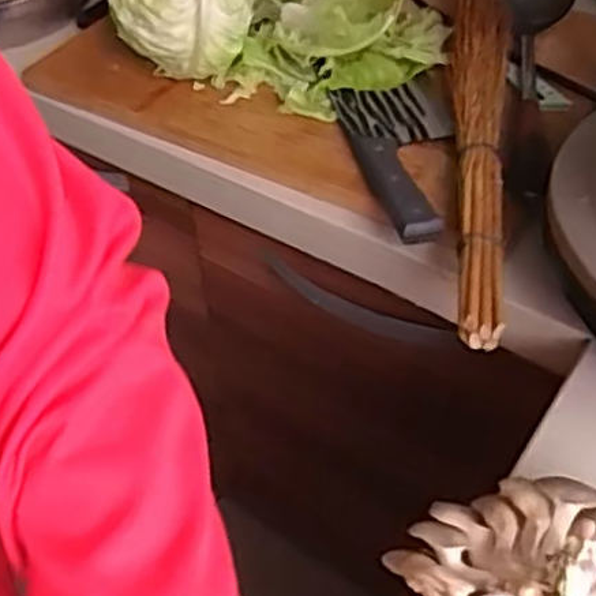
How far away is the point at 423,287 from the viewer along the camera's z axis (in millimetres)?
659

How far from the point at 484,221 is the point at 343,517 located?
0.53 m

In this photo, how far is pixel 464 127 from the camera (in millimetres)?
660

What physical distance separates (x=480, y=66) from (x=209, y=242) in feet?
1.06

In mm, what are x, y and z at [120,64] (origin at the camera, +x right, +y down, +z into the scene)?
(-174, -228, 803)

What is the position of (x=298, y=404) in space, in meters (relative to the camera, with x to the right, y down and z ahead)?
(-0.001, 0.115, 0.970)

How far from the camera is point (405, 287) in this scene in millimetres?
670

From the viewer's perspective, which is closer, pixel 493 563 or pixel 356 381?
pixel 493 563

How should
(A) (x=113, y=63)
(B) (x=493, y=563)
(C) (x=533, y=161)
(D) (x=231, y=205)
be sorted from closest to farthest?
(B) (x=493, y=563) < (C) (x=533, y=161) < (D) (x=231, y=205) < (A) (x=113, y=63)

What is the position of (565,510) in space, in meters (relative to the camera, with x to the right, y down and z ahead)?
(0.132, 0.103, 0.448)

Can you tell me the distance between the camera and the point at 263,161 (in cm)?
71.1

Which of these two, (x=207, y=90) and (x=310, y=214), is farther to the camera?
(x=207, y=90)

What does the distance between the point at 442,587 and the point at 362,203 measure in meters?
0.32

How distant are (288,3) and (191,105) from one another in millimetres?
146

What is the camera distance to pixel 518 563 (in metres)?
0.43

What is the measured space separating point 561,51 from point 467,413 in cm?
34.5

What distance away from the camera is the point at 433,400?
826 millimetres

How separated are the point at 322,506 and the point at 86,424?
2.567 feet

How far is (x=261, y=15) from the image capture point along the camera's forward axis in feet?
2.74

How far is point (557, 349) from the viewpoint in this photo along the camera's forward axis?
608 millimetres

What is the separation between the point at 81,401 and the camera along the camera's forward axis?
0.955ft

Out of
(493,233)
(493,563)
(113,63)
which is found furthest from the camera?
(113,63)

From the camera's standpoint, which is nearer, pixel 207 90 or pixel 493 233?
pixel 493 233
